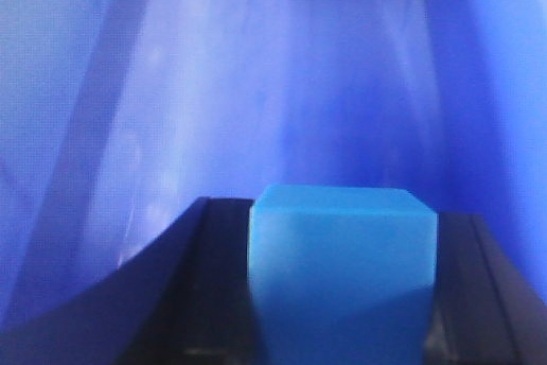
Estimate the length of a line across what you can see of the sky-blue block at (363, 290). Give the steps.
True size ≈ 3.0 cm
Edge pixels: (251, 290), (431, 290)
Size in the image = 431 - 251 = 180 px
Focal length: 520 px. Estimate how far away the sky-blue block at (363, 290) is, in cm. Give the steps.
Distance = focal length · true size / size in the image = 520 · 3.0 / 180 = 8.7 cm
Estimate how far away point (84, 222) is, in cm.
37.0
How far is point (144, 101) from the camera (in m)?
0.438
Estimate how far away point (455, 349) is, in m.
0.073
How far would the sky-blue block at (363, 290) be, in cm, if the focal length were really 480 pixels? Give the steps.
Distance = focal length · true size / size in the image = 480 · 3.0 / 180 = 8.0 cm
